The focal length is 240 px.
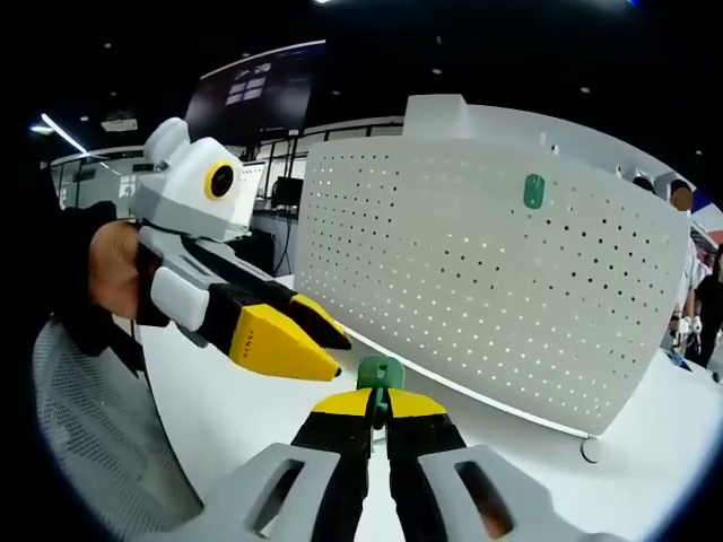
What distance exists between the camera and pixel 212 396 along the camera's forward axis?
23.4 cm

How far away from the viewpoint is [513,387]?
0.937 feet

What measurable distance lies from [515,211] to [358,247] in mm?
265

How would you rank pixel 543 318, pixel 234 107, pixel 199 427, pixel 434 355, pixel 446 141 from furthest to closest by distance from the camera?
pixel 234 107 → pixel 434 355 → pixel 446 141 → pixel 543 318 → pixel 199 427

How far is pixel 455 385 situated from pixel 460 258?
0.205 m

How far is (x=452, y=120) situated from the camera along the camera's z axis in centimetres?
232.8

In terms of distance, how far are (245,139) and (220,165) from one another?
651mm

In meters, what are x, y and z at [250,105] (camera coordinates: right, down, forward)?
(-0.388, -0.531, 0.522)

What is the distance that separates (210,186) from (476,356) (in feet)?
1.205

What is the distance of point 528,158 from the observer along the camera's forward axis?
231 millimetres

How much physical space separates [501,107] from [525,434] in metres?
3.198

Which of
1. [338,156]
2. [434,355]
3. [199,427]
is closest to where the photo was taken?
[199,427]

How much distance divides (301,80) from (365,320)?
2.226 ft

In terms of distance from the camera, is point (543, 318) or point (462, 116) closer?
point (543, 318)

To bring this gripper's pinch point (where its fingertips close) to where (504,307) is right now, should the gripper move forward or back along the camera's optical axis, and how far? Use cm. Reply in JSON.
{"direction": "forward", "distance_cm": 15.7}

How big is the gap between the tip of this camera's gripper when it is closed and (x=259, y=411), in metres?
0.226

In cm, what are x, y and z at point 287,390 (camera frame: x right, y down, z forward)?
(-12.3, 15.8, 29.0)

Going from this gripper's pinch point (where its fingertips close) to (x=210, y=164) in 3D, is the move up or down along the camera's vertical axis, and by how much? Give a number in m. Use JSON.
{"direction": "up", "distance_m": 0.124}

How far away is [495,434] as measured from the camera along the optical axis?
249 mm

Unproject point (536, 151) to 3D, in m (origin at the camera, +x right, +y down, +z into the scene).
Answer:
(0.204, -0.159, 0.222)

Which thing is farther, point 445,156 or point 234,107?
point 234,107

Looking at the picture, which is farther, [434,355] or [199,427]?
[434,355]

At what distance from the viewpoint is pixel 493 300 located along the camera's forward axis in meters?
0.294

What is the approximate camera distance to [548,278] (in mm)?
244

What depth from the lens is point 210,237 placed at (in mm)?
143

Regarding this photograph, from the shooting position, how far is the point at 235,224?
0.685 meters

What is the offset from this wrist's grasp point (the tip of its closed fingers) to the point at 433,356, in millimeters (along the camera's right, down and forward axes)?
(82, 73, 234)
